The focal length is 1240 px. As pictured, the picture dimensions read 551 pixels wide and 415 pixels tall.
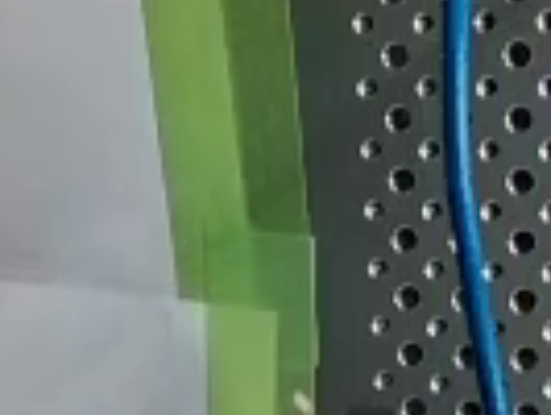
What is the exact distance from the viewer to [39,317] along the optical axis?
479 millimetres

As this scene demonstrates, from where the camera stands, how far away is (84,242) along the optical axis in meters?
0.463

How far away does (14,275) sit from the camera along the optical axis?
1.573 ft

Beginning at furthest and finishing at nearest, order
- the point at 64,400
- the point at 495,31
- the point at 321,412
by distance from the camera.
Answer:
the point at 64,400 → the point at 321,412 → the point at 495,31

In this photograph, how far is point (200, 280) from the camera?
0.448m

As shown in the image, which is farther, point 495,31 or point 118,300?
point 118,300

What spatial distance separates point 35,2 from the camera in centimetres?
45.1

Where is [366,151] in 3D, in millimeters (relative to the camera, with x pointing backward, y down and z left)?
(-418, -19, -30)

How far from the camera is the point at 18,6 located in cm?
45.4

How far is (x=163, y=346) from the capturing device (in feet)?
1.510

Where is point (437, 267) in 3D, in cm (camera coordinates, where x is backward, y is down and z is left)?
(-41.8, 2.0, -5.3)

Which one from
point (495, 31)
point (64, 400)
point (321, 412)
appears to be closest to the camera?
point (495, 31)

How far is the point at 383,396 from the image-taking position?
0.430 m

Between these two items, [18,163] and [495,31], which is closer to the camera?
[495,31]

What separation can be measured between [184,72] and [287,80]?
36 millimetres

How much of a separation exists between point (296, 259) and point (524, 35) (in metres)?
0.109

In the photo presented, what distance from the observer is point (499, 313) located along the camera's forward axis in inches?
16.13

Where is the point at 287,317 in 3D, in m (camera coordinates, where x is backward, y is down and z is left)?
(-0.438, 0.038, -0.004)

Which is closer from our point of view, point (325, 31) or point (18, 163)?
point (325, 31)

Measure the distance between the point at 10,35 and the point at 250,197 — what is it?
3.90 inches

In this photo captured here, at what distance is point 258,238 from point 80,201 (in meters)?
0.067

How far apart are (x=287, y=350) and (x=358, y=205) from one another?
5.9 cm
